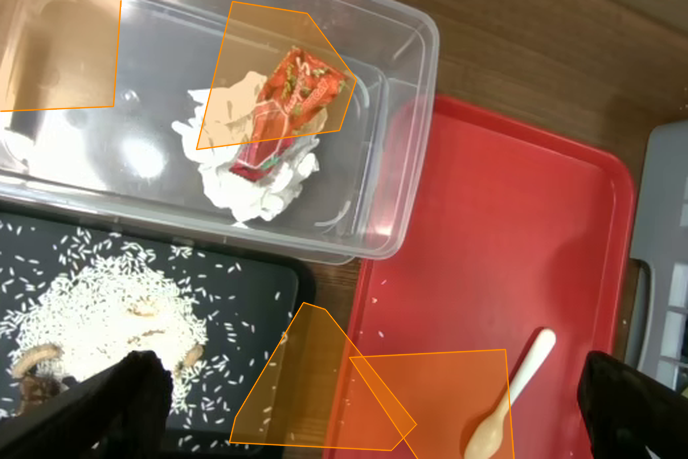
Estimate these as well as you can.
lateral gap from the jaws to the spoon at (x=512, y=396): Right: 5.5 inches
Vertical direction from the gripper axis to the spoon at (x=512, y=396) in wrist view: Down
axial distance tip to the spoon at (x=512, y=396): 9.5 inches
